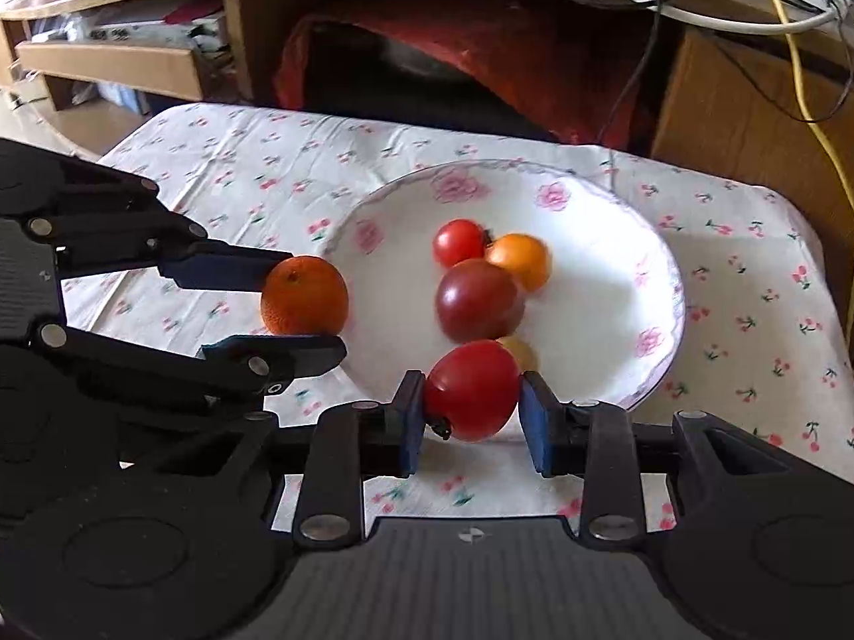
Is the red tomato @ (471, 389) narrower than a width of 6 centimetres?
Yes.
the spot where the white flowered plate @ (604, 300) is: what camera-relative move (left/right, up/down, forward/back) gets the red tomato @ (471, 389) there?
6.8 centimetres to the right / 1.6 centimetres up / 11.4 centimetres forward.
